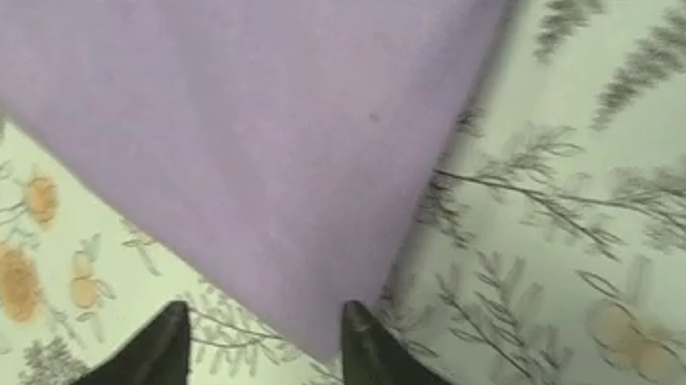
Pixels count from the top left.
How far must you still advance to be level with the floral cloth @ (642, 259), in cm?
0.7 centimeters
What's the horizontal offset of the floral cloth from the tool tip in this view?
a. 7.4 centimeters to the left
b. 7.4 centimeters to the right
b
